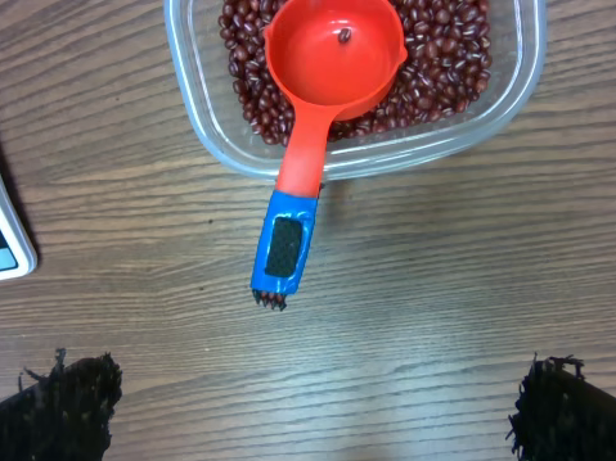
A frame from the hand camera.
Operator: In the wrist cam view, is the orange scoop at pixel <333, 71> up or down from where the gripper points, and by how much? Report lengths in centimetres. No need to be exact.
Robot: 6 centimetres up in the wrist view.
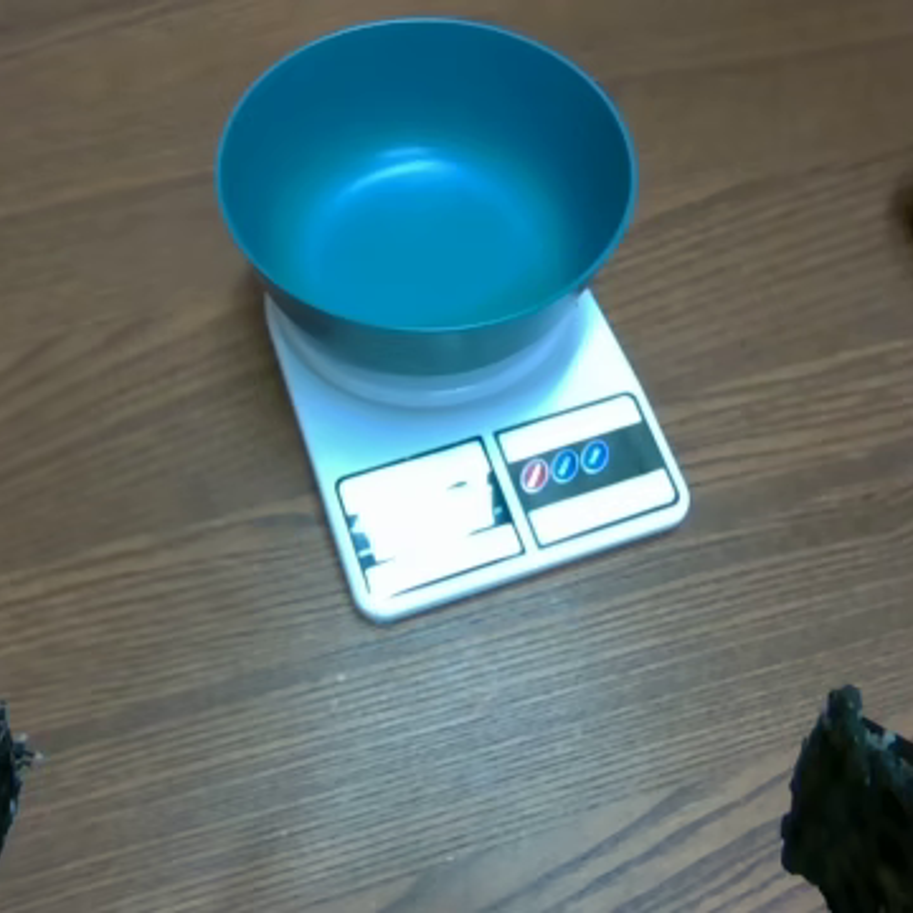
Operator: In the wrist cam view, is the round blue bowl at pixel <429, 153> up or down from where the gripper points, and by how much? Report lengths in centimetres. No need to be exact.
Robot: 3 centimetres up in the wrist view.
